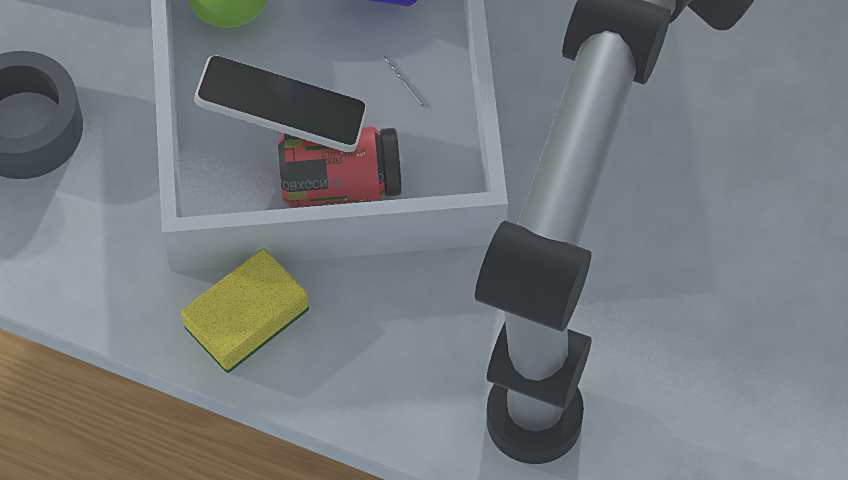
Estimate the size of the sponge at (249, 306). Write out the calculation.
Physical size ~ 9.9 cm
Edge pixels: (201, 345), (289, 275)
Apparent size = sqrt((289 - 201)**2 + (345 - 275)**2) = 112 px
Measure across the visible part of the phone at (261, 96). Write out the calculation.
Physical size ~ 14.8 cm
Edge pixels: (201, 78), (361, 128)
Apparent size = sqrt((361 - 201)**2 + (128 - 78)**2) = 168 px
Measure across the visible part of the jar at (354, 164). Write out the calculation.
Physical size ~ 10.5 cm
Edge pixels: (280, 171), (399, 161)
Apparent size = sqrt((399 - 280)**2 + (171 - 161)**2) = 119 px
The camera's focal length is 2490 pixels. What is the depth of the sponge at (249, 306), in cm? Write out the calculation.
Depth = focal length * physical size / apparent size = 2490 * 9.9 / 112 = 220.1 cm
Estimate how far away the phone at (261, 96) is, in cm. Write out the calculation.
Depth = focal length * physical size / apparent size = 2490 * 14.8 / 168 = 219.4 cm
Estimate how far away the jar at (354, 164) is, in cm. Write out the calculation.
Depth = focal length * physical size / apparent size = 2490 * 10.5 / 119 = 219.7 cm
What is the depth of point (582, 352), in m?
2.00
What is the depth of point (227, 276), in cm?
217.8
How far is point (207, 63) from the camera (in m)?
2.21
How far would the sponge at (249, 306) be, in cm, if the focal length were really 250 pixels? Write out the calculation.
Depth = focal length * physical size / apparent size = 250 * 9.9 / 112 = 22.1 cm
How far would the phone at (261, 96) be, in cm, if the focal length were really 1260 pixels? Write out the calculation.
Depth = focal length * physical size / apparent size = 1260 * 14.8 / 168 = 111.0 cm
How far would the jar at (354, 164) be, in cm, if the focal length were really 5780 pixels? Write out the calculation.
Depth = focal length * physical size / apparent size = 5780 * 10.5 / 119 = 510.0 cm
